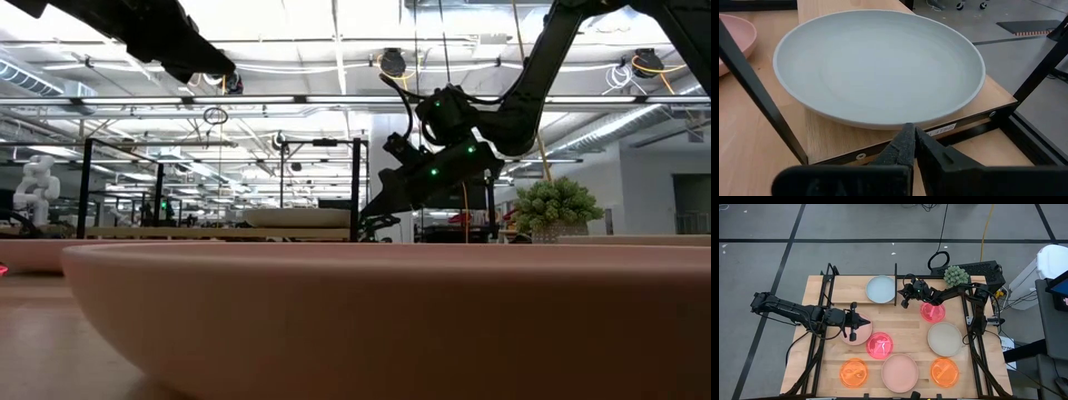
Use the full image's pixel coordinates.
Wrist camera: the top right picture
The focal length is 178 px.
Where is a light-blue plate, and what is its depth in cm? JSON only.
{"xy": [877, 64], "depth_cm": 19.6}
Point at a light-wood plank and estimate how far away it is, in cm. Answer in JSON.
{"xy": [828, 135], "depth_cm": 12.7}
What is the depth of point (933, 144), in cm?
7.7
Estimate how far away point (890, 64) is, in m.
0.199
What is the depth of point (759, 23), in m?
0.333
